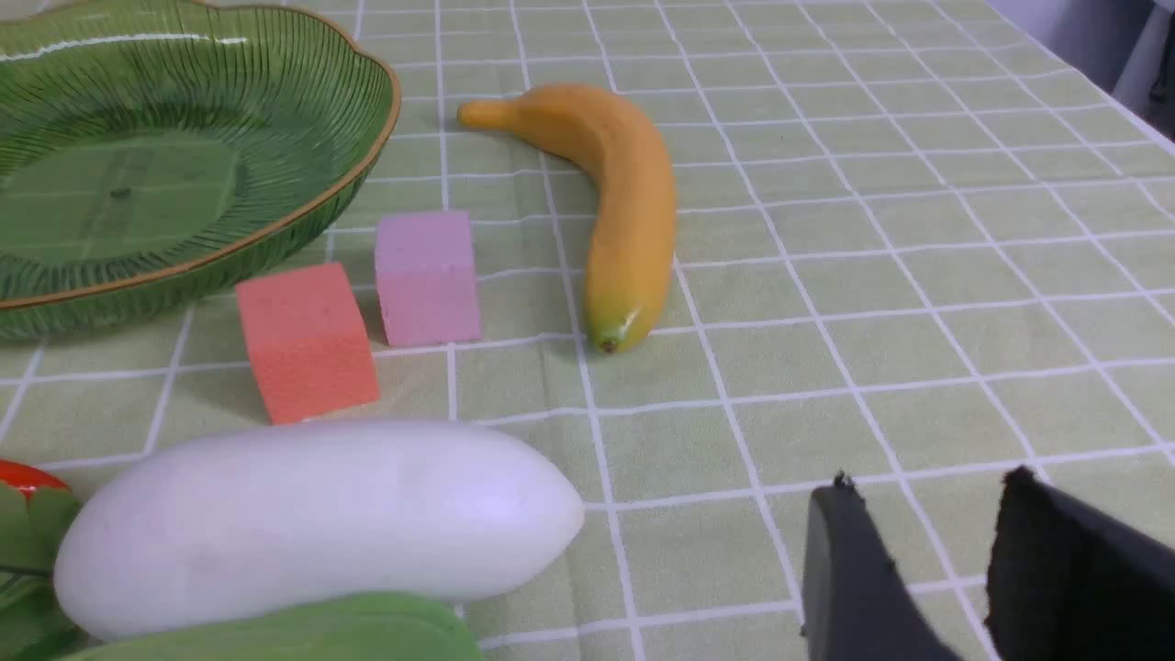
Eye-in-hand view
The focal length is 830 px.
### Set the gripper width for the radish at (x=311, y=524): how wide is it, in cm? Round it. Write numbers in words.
four centimetres

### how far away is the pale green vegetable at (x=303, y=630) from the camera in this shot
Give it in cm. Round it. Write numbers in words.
twenty centimetres

